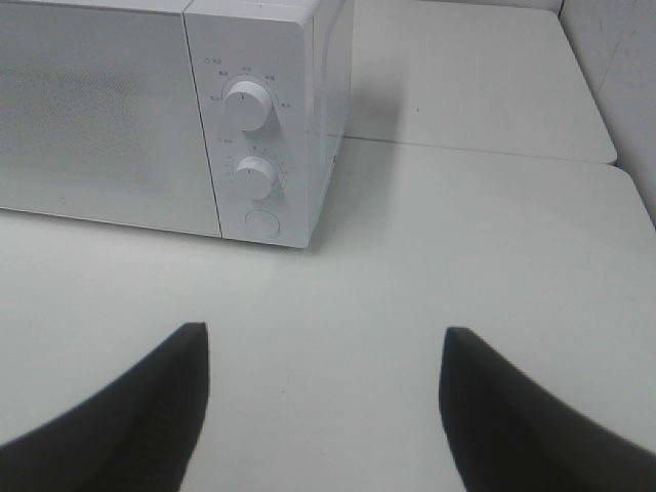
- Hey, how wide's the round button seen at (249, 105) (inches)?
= 0.9
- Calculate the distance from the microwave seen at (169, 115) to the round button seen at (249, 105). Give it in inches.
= 2.0
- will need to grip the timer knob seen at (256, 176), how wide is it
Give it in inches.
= 1.0
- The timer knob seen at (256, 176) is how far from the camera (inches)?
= 11.6
